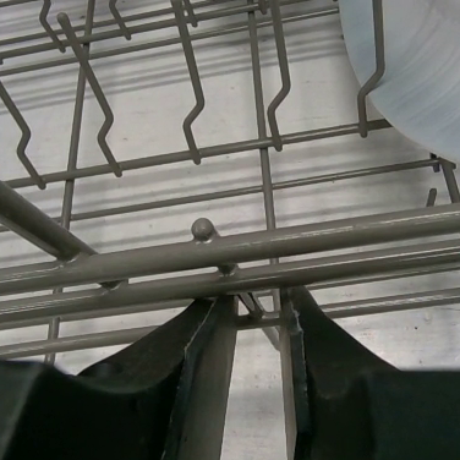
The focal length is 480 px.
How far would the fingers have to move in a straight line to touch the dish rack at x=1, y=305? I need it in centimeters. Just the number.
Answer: 7.2
